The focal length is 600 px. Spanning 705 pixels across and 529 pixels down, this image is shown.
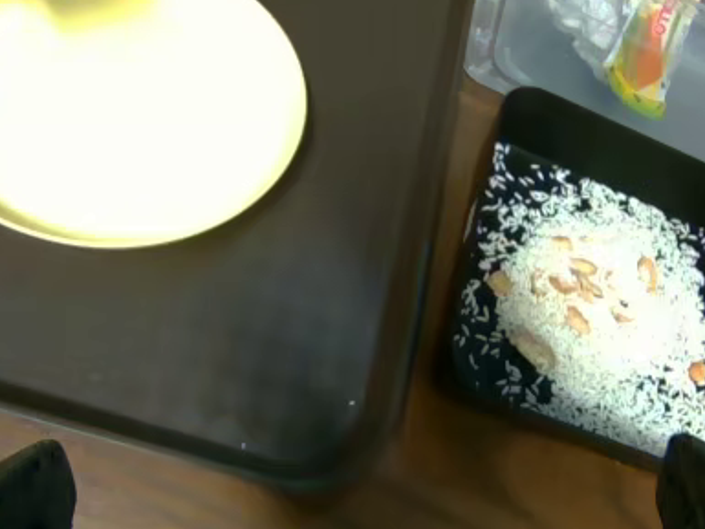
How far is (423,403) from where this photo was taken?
287mm

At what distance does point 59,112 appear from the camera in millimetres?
296

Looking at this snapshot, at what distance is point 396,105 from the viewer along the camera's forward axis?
1.173ft

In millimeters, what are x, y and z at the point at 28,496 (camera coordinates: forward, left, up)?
(87, 48, -35)

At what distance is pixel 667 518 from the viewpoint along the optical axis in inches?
3.51

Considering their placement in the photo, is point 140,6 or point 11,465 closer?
point 11,465

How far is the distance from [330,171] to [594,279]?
163 millimetres

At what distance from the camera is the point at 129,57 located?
1.050 ft

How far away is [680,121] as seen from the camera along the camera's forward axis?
0.415 meters

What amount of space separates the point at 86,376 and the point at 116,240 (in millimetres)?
64

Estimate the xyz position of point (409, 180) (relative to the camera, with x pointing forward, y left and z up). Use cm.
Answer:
(33.7, -3.2, 4.8)

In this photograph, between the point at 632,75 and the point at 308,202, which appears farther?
the point at 632,75

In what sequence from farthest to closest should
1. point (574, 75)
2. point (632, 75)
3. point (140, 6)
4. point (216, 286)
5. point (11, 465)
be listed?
point (574, 75) → point (632, 75) → point (140, 6) → point (216, 286) → point (11, 465)

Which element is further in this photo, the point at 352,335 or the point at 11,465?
the point at 352,335

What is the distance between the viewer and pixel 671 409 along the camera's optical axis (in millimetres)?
319

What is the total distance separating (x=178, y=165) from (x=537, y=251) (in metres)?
0.201

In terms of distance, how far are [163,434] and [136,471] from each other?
0.018m

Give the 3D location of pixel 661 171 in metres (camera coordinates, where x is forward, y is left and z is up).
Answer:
(0.363, -0.190, 0.057)

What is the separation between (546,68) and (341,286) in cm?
21.8

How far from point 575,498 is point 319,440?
132 mm

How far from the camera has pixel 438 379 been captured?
29.4 cm

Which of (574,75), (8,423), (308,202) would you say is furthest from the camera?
(574,75)

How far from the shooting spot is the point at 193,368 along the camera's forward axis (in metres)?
0.263
